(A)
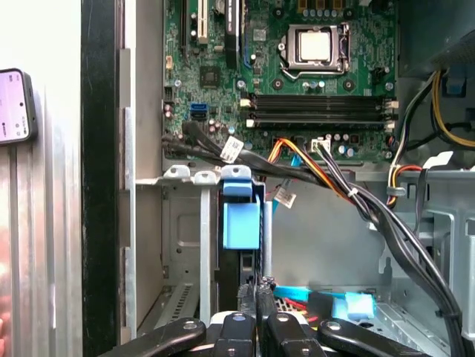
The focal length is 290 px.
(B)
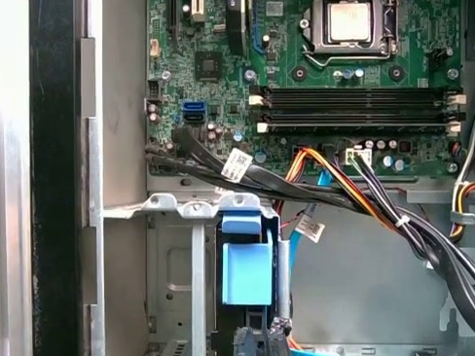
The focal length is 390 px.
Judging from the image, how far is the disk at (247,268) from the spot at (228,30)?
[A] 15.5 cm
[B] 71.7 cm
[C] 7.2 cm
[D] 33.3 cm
A
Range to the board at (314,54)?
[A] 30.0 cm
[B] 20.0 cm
A
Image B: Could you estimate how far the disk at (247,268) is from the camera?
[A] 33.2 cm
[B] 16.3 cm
B
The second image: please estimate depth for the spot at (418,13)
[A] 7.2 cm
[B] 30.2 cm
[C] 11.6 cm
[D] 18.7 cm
B
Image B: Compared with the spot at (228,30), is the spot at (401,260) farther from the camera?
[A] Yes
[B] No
A
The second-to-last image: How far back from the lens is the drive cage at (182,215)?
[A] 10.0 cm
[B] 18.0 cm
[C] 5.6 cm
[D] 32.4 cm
D
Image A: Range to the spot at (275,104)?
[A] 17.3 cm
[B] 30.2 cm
B
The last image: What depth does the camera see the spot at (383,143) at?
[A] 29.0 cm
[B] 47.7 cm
A
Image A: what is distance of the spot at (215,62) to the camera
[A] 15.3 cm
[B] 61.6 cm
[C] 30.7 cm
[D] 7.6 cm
C
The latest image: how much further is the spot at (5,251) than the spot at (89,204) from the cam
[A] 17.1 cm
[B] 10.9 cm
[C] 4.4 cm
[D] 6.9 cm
A
